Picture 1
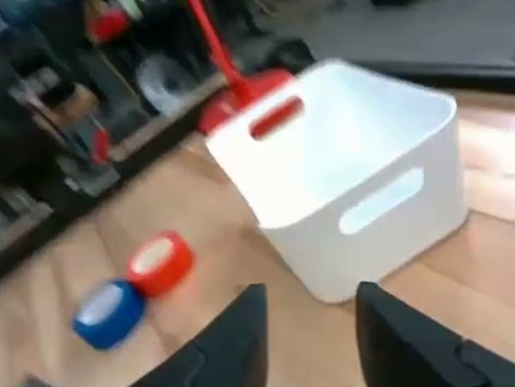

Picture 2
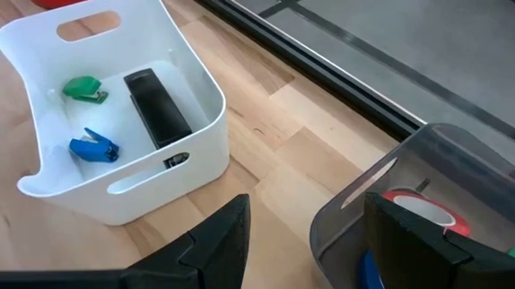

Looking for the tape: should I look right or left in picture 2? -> Right.
